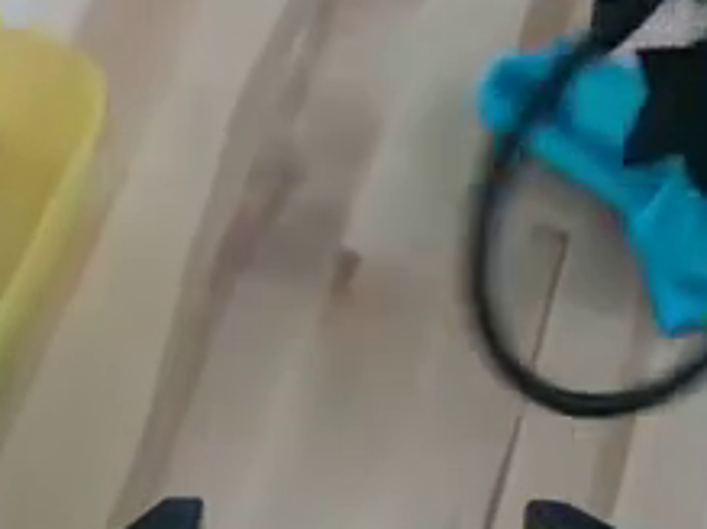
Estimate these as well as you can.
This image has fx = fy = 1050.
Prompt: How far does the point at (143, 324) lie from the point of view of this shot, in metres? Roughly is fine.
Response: Around 0.39 m.

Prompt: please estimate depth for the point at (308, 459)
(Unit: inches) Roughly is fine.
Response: Around 15 in.

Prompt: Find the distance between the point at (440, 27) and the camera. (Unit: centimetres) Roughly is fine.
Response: Around 47 cm.

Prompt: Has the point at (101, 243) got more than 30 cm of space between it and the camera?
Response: Yes.

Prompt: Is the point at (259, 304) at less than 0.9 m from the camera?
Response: Yes.

